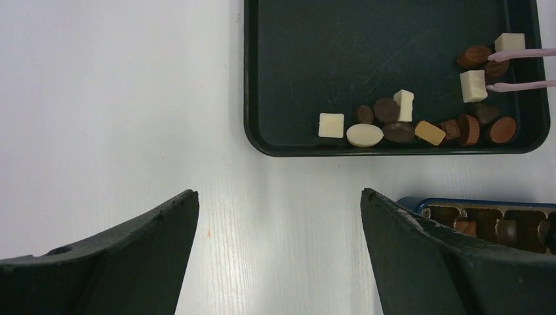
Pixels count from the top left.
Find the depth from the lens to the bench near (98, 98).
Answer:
33.7cm
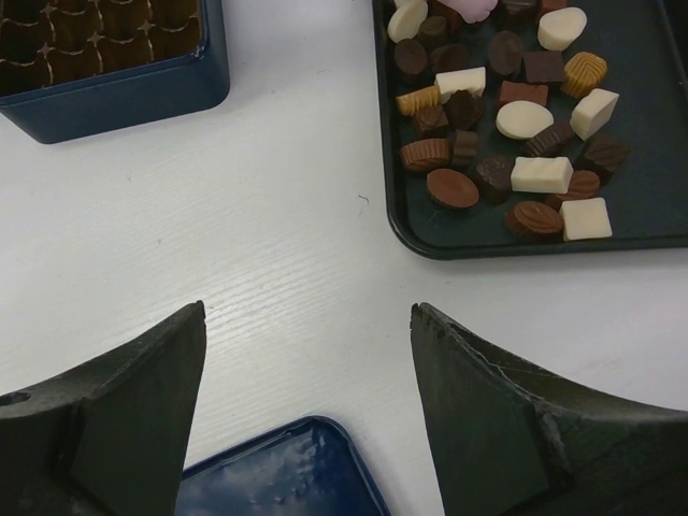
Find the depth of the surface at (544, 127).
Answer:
33.6cm
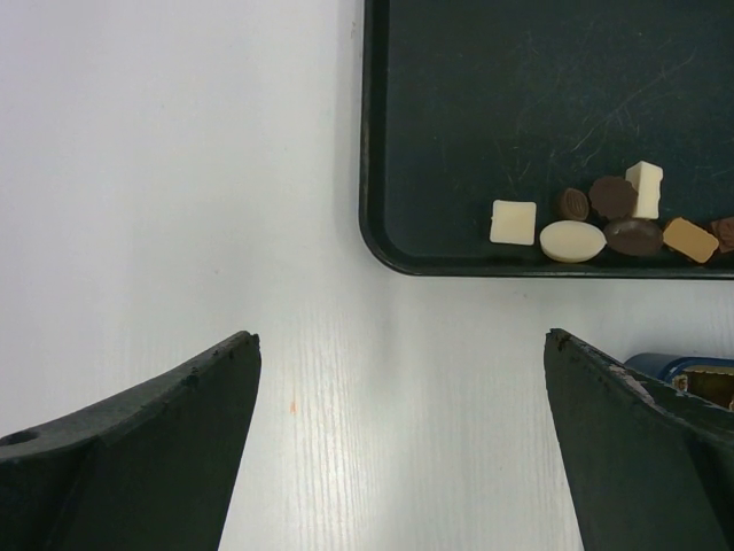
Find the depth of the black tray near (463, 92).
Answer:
33.7cm
